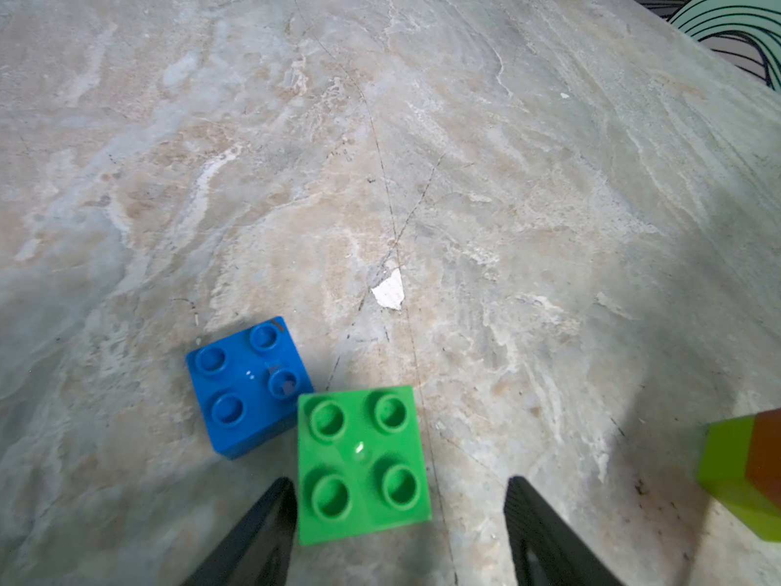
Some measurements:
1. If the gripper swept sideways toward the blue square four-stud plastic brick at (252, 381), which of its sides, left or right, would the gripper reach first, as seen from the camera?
right
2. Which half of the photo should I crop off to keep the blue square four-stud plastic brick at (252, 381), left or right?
right
